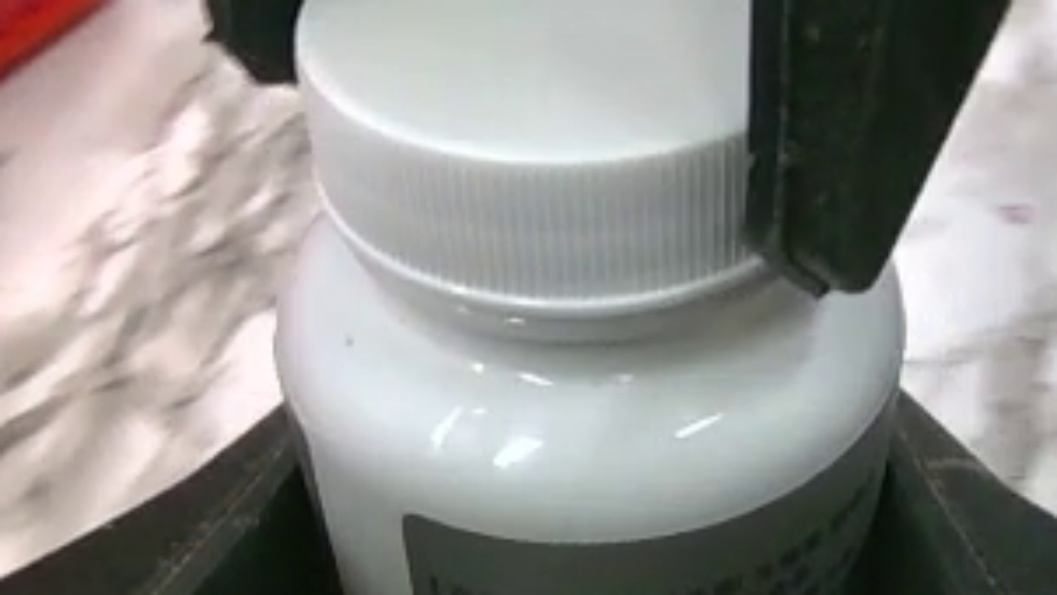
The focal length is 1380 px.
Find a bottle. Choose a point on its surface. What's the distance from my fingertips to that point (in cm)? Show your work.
Where the fingertips would meet: at (612, 413), depth ≈ 14.9 cm
Bottle: at (596, 442), depth ≈ 9.0 cm
Ahead = object depth - fingertip depth = 9.0 - 14.9 = -5.9 cm
Right of the fingertips ≈ 0.2 cm
Down from the fingertips ≈ -0.6 cm
Straight-line distance = √(ahead² + right² + down²) = √((-5.9)² + 0.2² + (-0.6)²) = 5.9 cm
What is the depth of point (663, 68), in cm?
8.6
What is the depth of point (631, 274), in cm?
8.4
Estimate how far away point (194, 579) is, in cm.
9.2
